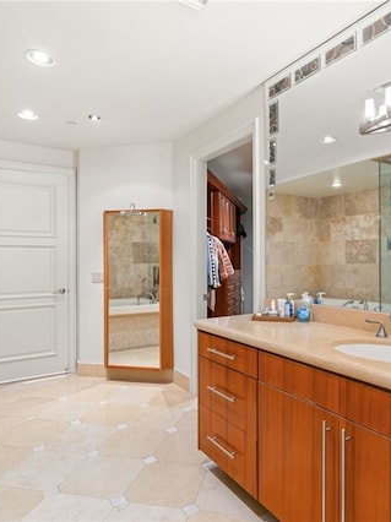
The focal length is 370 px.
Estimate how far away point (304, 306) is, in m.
2.22
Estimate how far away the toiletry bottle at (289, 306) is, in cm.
227.9
